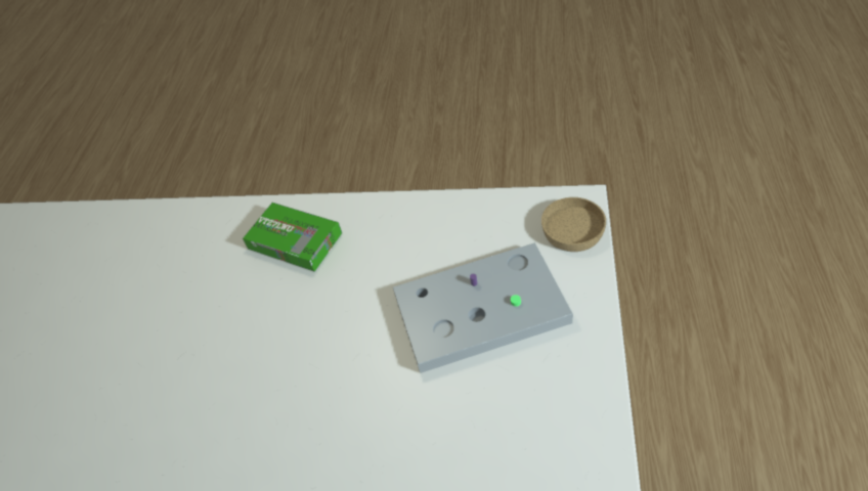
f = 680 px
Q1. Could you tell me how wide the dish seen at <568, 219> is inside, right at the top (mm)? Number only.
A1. 73

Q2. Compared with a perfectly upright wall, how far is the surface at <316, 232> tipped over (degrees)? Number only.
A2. 90

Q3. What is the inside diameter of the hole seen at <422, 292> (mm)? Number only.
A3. 14

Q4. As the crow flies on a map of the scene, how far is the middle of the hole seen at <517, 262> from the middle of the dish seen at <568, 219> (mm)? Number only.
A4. 93

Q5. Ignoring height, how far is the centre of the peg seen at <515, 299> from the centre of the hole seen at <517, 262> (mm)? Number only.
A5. 56

